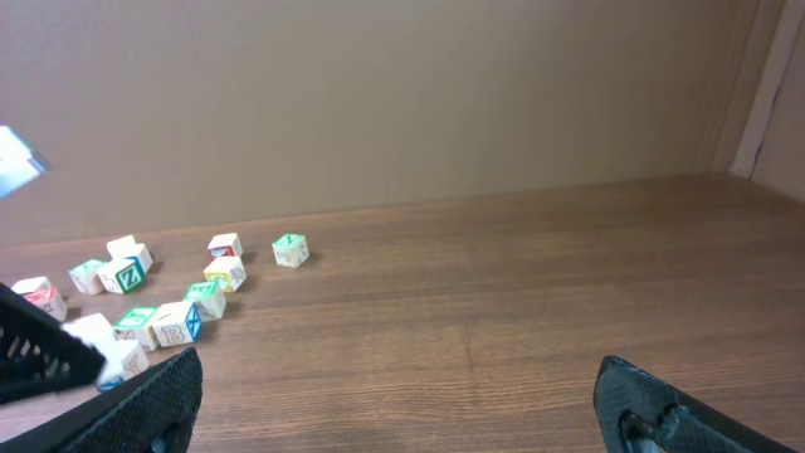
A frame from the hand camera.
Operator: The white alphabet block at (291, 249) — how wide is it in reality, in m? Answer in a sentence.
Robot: The white alphabet block at (291, 249) has a width of 0.040 m.
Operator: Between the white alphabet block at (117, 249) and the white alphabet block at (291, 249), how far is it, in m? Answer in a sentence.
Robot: Going straight from the white alphabet block at (291, 249) to the white alphabet block at (117, 249) covers 0.234 m.
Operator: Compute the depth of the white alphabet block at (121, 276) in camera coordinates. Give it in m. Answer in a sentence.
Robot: Measured from the camera, the white alphabet block at (121, 276) is 0.471 m away.
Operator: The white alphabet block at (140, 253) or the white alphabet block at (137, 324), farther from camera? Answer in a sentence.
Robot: Between the white alphabet block at (140, 253) and the white alphabet block at (137, 324), the more distant from the lens is the white alphabet block at (140, 253).
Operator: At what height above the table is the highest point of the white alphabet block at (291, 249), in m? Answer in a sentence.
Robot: The top of the white alphabet block at (291, 249) is 0.031 m above the table.
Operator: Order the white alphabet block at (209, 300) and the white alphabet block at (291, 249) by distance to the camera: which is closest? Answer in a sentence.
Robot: Looking at the white alphabet block at (209, 300) and the white alphabet block at (291, 249), what sits nearer the lens is the white alphabet block at (209, 300).
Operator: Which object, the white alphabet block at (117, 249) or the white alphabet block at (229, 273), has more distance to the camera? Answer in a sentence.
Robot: When the white alphabet block at (117, 249) and the white alphabet block at (229, 273) are compared by camera distance, the farther is the white alphabet block at (117, 249).
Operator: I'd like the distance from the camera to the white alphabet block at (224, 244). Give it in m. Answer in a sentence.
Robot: The estimated depth of the white alphabet block at (224, 244) from the camera is 0.501 m.
